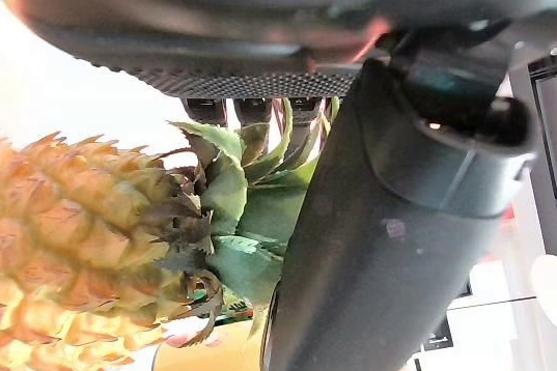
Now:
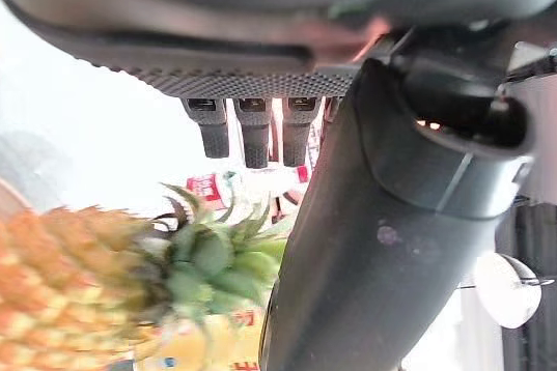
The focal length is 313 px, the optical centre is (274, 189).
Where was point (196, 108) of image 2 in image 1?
on the gripper
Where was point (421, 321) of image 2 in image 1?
on the gripper
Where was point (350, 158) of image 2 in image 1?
on the gripper
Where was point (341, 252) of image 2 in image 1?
on the gripper
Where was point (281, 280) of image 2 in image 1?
on the gripper
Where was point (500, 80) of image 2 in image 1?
on the gripper
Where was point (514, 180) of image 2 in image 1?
on the gripper
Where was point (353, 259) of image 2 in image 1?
on the gripper
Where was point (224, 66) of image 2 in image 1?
on the gripper
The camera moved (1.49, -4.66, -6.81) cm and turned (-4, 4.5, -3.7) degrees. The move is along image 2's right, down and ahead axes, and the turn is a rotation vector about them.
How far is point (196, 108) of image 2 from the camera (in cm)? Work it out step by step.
Same point in image 1: it moves with the camera, so can't triangulate
Depth by eye ~ 10.9 cm
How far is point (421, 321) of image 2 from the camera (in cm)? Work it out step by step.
Same point in image 1: it moves with the camera, so can't triangulate
Depth by eye ~ 6.9 cm
